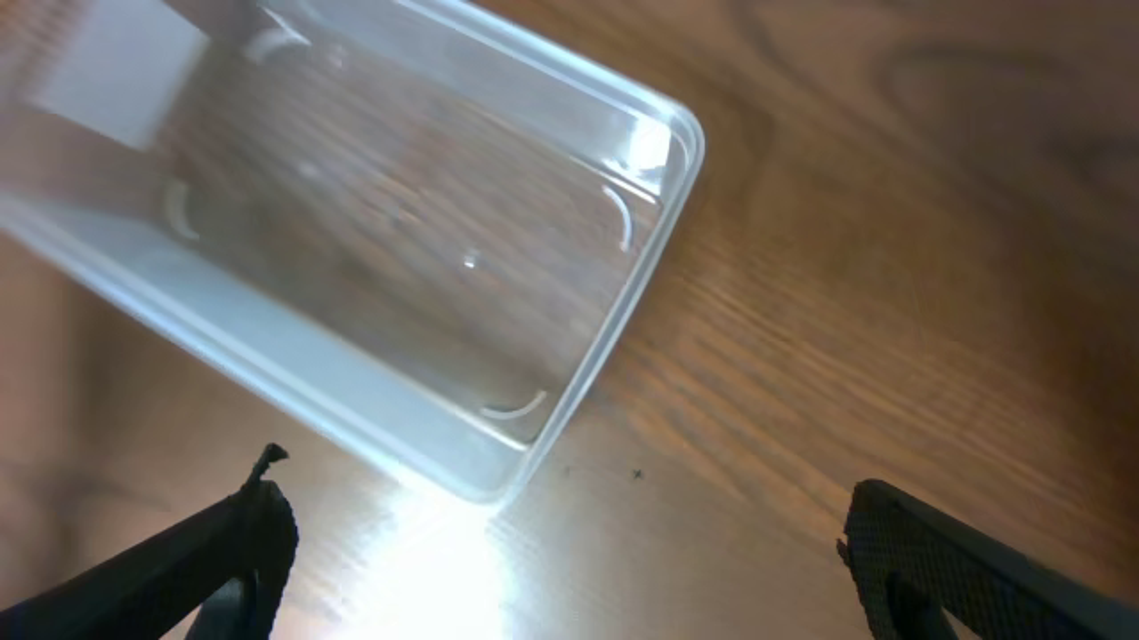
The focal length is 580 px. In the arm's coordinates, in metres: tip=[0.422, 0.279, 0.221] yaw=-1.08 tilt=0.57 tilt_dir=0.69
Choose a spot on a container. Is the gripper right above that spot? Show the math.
Container: pixel (353, 185)
Going straight down, the gripper lands at: (616, 433)
Gap right in the picture: about -0.160 m
Gap up in the picture: about 0.146 m
Picture right, in the arm's axes = (cos(yaw), sin(yaw)) = (cos(-1.08), sin(-1.08)) = (0.471, -0.882)
Picture up, in the arm's axes = (-sin(yaw), cos(yaw)) = (0.882, 0.471)
Move = gap right * picture right + gap up * picture up = -0.160 * (0.471, -0.882) + 0.146 * (0.882, 0.471) = (0.053, 0.210) m
Goal = tip + move = (0.422, 0.279) + (0.053, 0.210) = (0.475, 0.489) m
Distance to move = sqrt(0.053^2 + 0.210^2) = 0.217 m
Lined up (within 0.02 m)? 0.217 >= 0.02, so no
